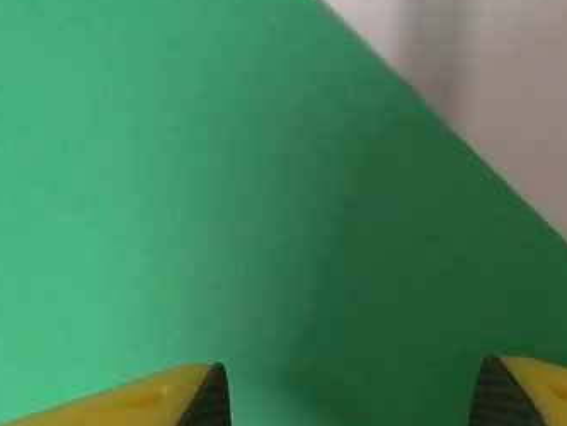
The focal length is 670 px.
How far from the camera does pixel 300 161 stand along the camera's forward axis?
0.106 metres

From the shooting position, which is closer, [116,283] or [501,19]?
[501,19]

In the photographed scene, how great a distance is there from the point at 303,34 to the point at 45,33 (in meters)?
0.054

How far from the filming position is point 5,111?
13.2 centimetres

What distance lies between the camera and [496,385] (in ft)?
0.301

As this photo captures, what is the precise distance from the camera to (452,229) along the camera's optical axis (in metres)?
0.098

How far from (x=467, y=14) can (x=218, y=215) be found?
0.051 meters

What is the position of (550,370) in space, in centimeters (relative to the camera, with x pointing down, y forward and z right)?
(2.0, 8.3, 3.3)

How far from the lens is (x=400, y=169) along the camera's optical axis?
9.9 centimetres

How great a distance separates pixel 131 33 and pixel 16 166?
0.036 m

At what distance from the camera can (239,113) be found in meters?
0.109

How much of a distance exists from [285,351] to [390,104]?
4.4 centimetres

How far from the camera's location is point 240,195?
0.111m

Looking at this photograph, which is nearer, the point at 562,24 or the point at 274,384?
the point at 562,24

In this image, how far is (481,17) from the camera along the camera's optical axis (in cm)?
8.9

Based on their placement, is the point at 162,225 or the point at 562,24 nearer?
the point at 562,24

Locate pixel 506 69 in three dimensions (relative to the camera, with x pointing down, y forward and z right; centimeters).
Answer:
(-2.0, 8.8, 3.0)

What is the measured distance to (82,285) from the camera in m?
0.127

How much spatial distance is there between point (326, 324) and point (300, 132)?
0.100 feet

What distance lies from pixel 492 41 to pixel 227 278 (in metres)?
0.057

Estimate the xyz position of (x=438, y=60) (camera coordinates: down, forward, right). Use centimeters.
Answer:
(-2.2, 9.3, 2.2)

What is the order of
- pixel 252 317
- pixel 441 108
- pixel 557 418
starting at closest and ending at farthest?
pixel 557 418 → pixel 441 108 → pixel 252 317

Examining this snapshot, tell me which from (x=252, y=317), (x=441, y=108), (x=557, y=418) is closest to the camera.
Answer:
(x=557, y=418)
